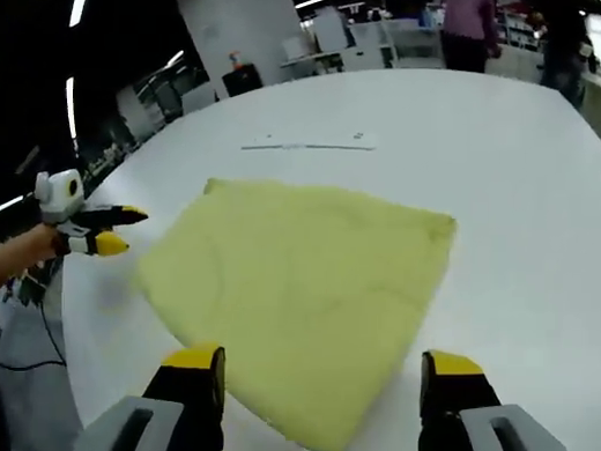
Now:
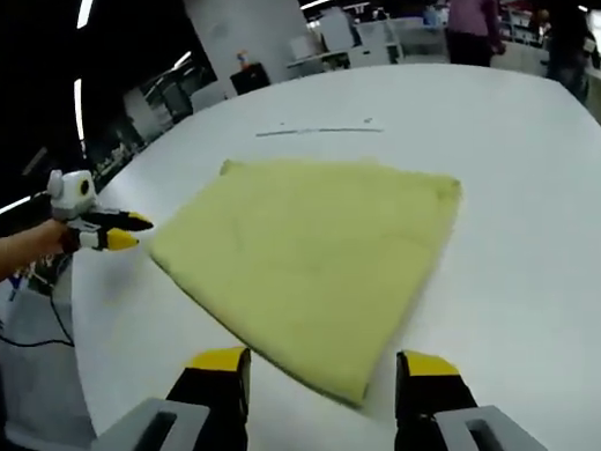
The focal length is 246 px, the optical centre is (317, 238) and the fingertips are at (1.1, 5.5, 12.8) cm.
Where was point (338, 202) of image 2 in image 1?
[322, 240]
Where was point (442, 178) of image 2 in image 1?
[435, 216]
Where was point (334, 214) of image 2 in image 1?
[318, 255]
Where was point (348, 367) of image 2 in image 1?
[332, 420]
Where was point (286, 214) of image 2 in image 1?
[268, 251]
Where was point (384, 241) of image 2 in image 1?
[370, 291]
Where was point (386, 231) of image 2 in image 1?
[373, 279]
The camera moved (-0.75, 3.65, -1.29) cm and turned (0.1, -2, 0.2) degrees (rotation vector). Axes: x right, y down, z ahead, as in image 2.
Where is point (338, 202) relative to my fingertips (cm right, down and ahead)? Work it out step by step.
Match in image 1: (322, 240)
Lens distortion: small
Without the rotation = (322, 240) rotated by (-0.1, 2, -0.2) degrees = (331, 240)
Disparity in y = 240 - 202 = 38 px
Pixels from centre = 240 - 238 = 2 px
Depth = (focal length * move down - pixels from centre * move ahead) / disparity = (246 * 3.65 - 2 * (-1.29)) / 38 = (897.9 - (-2.58)) / 38 = 900.48 / 38 = 23.7 cm
Right of the camera = (x - centre x) * depth / focal length = (338 - 317) * 23.7 / 246 = 2.0 cm
Down from the camera = (y - centre y) * depth / focal length = (202 - 238) * 23.7 / 246 = -3.5 cm
Offset = (right, down, depth) - fingertips = (2.0, -3.5, 23.7) - (1.1, 5.5, 12.8) = (0.9, -9.0, 10.9) cm
Would closing now pinch that exact spot? no
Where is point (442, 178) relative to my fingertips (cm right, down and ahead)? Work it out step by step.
Match in image 1: (435, 216)
Lens distortion: too large to triangulate
Depth by eye ≈ 21.9 cm
Right of the camera ≈ 12.5 cm
Down from the camera ≈ -6.0 cm
Offset = (right, down, depth) - fingertips = (12.5, -6.0, 21.9) - (1.1, 5.5, 12.8) = (11.4, -11.5, 9.1) cm
Would closing now pinch that exact spot? no
